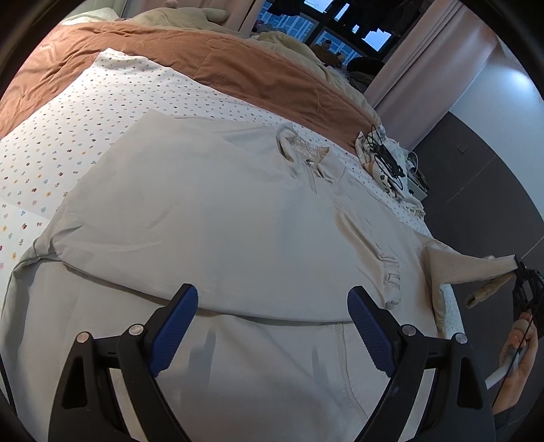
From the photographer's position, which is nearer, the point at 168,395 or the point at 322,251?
the point at 168,395

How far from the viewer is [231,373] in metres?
0.128

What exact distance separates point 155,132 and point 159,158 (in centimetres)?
7.3

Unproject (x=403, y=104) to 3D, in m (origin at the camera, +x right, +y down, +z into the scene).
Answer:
(0.962, -0.909, 1.080)

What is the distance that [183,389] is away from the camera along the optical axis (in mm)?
107

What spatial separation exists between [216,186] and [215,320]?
0.153 m

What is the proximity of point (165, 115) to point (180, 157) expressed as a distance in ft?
0.409

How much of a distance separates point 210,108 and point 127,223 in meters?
0.335

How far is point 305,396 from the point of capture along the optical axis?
5.24 inches

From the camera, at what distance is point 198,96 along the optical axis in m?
0.392

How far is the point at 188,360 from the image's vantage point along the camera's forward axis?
0.404 ft

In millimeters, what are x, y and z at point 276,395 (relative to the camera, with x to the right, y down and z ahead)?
(6, 130, 128)

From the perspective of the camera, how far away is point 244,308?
0.164 metres

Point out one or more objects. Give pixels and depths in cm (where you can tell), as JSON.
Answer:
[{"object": "pale grey sweatshirt", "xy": [211, 211], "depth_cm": 21.2}, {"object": "rust-brown blanket", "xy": [163, 58]}]

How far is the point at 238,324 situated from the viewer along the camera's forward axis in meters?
0.156

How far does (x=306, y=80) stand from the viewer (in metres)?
0.519

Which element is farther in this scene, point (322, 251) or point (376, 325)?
point (322, 251)

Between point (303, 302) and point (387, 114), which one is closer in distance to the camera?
point (303, 302)
